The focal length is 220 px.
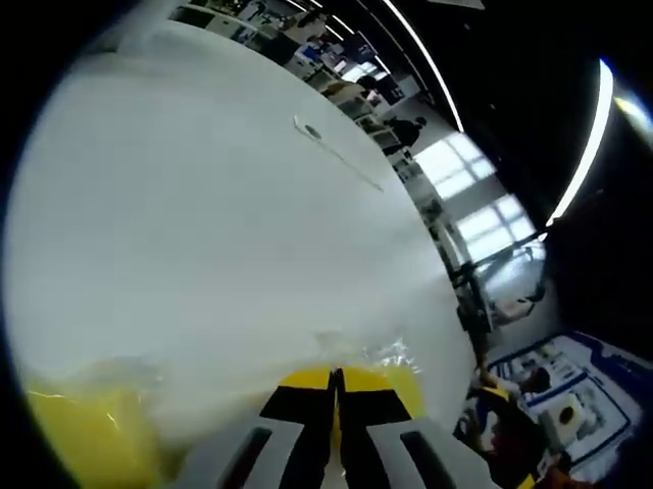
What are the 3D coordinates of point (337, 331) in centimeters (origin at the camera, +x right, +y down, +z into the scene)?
(0.0, 5.6, 17.7)

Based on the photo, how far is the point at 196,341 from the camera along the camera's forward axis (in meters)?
0.090

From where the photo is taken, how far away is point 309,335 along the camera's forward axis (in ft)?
0.502

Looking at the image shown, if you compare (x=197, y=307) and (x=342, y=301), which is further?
(x=342, y=301)

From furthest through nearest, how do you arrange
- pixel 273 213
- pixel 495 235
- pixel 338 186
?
pixel 495 235, pixel 338 186, pixel 273 213

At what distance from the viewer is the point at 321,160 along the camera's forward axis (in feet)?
1.058

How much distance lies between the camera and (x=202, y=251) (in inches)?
4.52

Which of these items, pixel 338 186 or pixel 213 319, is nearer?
pixel 213 319

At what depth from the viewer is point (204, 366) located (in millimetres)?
87

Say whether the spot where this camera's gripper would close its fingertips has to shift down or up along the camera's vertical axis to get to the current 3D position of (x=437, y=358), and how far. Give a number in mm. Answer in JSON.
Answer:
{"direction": "down", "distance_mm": 115}

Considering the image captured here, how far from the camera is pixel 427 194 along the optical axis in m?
4.296

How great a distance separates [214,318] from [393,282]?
0.840 feet

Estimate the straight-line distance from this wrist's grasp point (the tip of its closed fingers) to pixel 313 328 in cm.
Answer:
3.9

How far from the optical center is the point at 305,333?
151mm

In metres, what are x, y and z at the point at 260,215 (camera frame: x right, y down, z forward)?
(-0.064, -0.042, 0.168)

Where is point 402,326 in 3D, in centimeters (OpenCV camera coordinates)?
(8.7, 8.2, 27.5)

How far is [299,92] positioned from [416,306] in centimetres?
63.3

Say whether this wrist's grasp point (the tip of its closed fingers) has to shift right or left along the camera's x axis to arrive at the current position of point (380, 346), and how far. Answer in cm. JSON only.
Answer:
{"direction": "right", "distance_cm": 4.7}

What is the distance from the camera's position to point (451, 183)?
403.2 centimetres

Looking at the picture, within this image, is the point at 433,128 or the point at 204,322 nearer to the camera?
the point at 204,322

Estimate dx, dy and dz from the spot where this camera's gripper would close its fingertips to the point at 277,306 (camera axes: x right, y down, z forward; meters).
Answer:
(-0.039, -0.023, 0.019)

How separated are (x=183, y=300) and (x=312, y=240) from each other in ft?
0.443

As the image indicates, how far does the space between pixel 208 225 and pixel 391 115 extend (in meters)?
6.488

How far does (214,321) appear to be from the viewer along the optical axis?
0.340 ft

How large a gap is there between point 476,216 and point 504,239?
76.6 cm

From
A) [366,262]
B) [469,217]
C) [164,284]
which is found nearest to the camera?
[164,284]

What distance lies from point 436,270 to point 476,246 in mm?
3951
